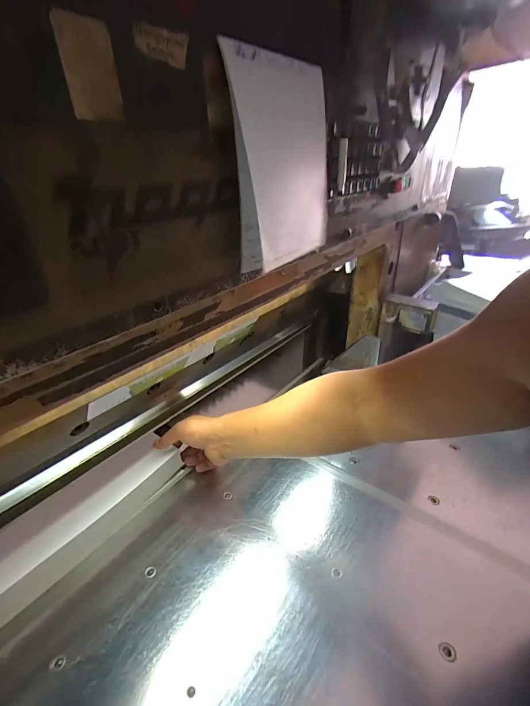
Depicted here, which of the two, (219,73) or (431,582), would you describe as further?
(431,582)

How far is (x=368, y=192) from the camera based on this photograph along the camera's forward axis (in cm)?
42.6

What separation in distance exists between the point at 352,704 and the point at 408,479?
37.8 centimetres

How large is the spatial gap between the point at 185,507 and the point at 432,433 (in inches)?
19.27

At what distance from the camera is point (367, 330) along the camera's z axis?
2.562 ft

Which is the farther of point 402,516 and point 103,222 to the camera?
point 402,516

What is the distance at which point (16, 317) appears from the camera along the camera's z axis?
6.70 inches

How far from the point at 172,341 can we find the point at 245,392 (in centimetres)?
69.1

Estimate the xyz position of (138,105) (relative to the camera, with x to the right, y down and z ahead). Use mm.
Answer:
(-70, -137, 187)

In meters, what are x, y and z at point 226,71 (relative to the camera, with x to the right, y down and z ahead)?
(-0.025, -0.183, 0.219)

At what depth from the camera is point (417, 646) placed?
0.378 meters

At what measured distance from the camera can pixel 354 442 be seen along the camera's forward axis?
1.330 ft

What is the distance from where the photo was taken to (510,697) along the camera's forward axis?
33.4 cm

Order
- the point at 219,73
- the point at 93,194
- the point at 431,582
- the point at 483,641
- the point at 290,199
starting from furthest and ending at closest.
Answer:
the point at 431,582 → the point at 483,641 → the point at 290,199 → the point at 219,73 → the point at 93,194

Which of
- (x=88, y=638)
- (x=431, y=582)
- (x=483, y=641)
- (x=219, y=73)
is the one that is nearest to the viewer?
(x=219, y=73)

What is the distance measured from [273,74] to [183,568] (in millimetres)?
550

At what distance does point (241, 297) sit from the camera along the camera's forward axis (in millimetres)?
366

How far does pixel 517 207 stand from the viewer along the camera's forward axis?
5.829ft

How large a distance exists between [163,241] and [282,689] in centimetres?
45.0

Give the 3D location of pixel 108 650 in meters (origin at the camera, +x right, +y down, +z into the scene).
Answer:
(-0.176, 0.335, 0.381)

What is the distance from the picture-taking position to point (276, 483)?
0.572 meters

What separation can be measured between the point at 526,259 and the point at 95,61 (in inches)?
81.60

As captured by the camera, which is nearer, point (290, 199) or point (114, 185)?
point (114, 185)
